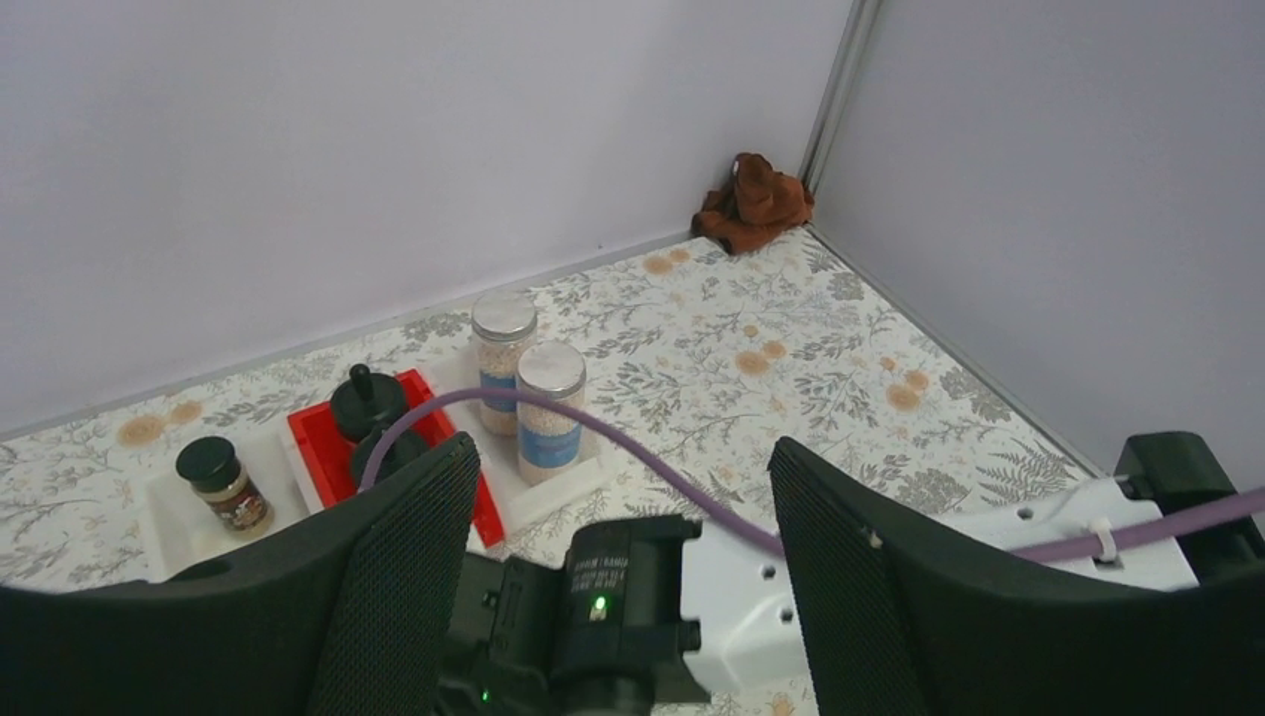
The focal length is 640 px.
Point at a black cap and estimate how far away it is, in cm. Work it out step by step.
Pixel: (208, 466)
Endpoints: (189, 443), (230, 484)
Span in the image = √((230 - 189)² + (484 - 443)²) = 58 px
Real span ≈ 4.5 cm
Distance from the camera = focal length × real span / span in the image = 640 × 4.5 / 58 = 49.7 cm
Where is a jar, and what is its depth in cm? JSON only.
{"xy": [503, 313], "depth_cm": 57.0}
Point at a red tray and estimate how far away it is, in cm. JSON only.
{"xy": [322, 446], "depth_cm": 55.2}
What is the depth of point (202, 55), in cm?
50.0
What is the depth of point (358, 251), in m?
0.694
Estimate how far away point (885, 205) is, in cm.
91.4
